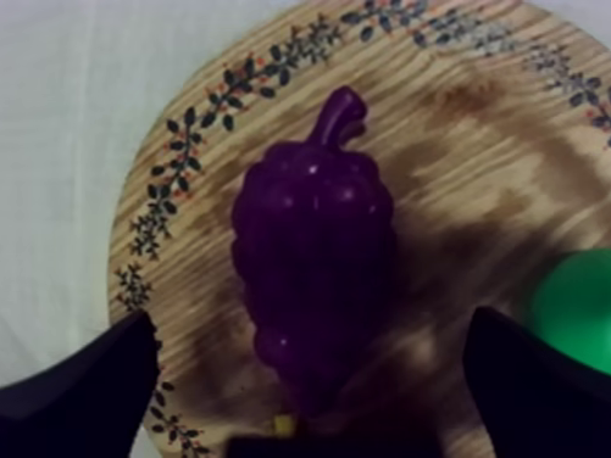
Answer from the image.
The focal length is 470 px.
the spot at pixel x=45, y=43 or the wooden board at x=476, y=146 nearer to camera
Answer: Comparing how far the spot at pixel x=45, y=43 and the wooden board at x=476, y=146 are from the camera, the nearer is the wooden board at x=476, y=146.
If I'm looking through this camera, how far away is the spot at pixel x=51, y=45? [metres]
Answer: The spot at pixel x=51, y=45 appears at a camera distance of 0.259 m.
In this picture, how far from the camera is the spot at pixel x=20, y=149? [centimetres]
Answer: The range from the camera to the spot at pixel x=20, y=149 is 27.1 cm.
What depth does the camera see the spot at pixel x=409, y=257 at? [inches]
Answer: The z-distance from the camera to the spot at pixel x=409, y=257 is 8.5 in.
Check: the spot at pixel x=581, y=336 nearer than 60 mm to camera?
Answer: no
